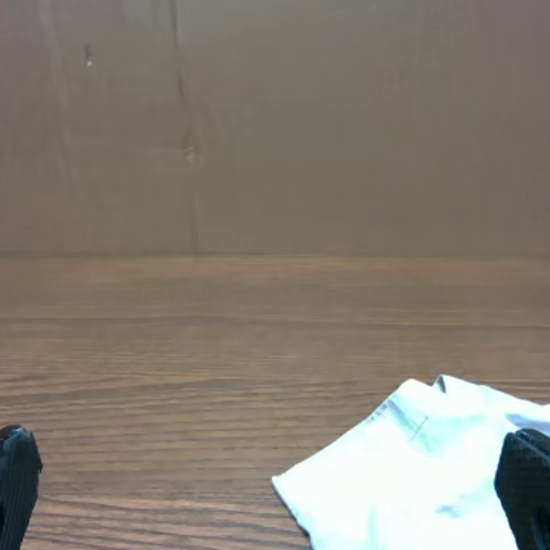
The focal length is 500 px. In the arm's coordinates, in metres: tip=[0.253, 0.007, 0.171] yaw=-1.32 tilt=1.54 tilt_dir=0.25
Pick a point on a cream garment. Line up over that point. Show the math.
Cream garment: at (391, 489)
Spot straight below the gripper: below the image
Error right in the image: about 0.072 m
Error up in the image: about 0.140 m
Image right, in the arm's axes = (cos(yaw), sin(yaw)) = (cos(-1.32), sin(-1.32)) = (0.248, -0.969)
Image up, in the arm's axes = (-sin(yaw), cos(yaw)) = (0.969, 0.248)
Move = error right * image right + error up * image up = 0.072 * (0.248, -0.969) + 0.140 * (0.969, 0.248) = (0.154, -0.035) m
New position = tip + move = (0.253, 0.007) + (0.154, -0.035) = (0.407, -0.028) m
Length of the move = sqrt(0.154^2 + (-0.035)^2) = 0.158 m
Lined up already (within 0.02 m)? 0.158 >= 0.02, so no
